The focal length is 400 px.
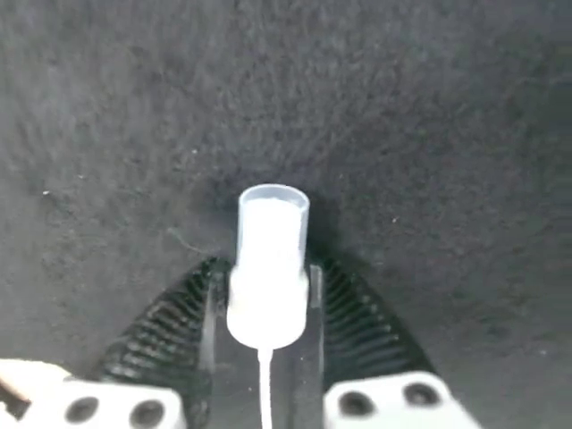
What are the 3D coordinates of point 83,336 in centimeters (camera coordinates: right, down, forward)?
(-7.2, 4.6, 15.0)

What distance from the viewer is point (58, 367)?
0.165 meters

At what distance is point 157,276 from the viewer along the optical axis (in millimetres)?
129

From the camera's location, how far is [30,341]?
15.7 centimetres

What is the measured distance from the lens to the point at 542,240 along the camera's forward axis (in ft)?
0.338

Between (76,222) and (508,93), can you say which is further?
(76,222)

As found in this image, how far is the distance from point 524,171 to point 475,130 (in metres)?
0.016

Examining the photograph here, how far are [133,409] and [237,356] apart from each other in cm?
7.4

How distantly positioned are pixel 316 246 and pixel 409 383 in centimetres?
4.4

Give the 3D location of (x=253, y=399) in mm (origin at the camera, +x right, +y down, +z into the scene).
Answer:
(-11, 74, 159)

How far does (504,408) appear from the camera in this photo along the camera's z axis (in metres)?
0.140

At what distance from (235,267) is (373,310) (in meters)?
0.040

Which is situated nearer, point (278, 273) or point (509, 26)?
point (509, 26)

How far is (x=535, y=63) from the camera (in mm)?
81

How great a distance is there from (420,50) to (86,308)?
0.428 feet

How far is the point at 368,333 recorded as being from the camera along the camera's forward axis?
0.094m

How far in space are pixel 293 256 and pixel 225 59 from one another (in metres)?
0.052

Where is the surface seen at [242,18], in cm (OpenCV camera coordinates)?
(-0.8, -4.0, 8.4)

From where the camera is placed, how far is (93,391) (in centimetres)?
7.8

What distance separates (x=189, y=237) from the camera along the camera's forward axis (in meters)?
0.118

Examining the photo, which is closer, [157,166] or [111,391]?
[111,391]
